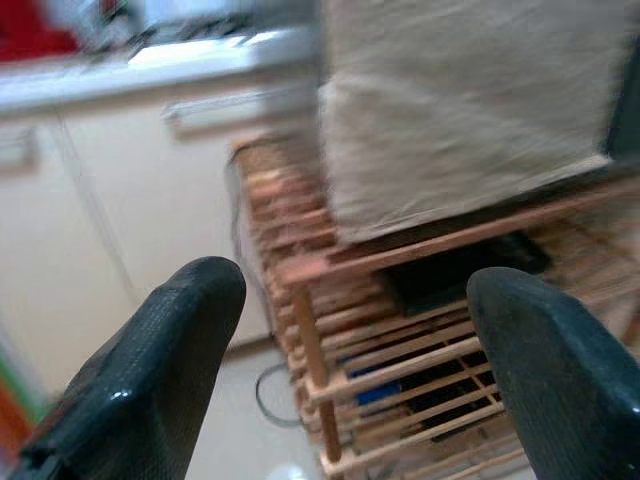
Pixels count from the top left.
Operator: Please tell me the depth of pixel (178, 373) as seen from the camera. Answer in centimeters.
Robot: 6.7 cm
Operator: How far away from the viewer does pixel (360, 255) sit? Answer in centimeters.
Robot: 44.0 cm
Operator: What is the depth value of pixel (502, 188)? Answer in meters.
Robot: 0.431 m
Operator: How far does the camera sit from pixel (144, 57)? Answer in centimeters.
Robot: 75.6 cm
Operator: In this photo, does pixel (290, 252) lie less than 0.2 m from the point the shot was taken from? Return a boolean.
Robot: false
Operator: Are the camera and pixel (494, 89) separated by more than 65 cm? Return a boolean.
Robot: false
